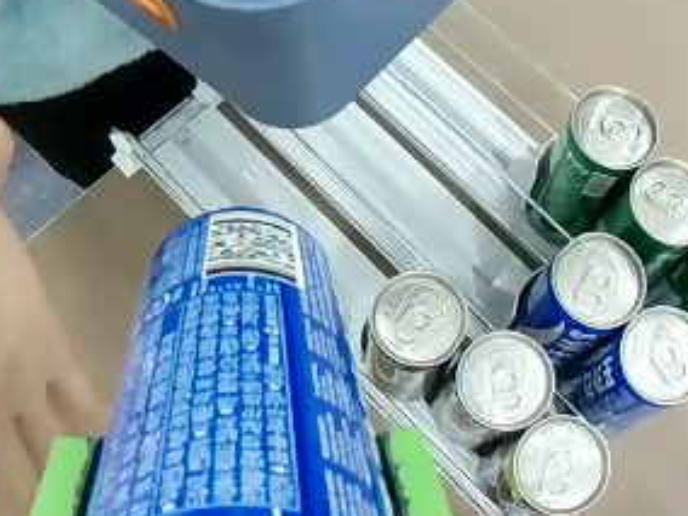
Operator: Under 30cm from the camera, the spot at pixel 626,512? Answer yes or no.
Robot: No.
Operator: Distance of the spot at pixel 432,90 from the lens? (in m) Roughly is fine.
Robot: Somewhere near 0.63m.
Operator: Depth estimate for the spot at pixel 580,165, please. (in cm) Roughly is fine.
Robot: 48cm or so.
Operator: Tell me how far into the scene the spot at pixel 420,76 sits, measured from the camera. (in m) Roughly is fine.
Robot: 0.63m.
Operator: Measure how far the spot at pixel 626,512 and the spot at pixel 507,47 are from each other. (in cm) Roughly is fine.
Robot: I get 35cm.
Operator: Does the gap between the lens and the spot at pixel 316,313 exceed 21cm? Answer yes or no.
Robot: No.
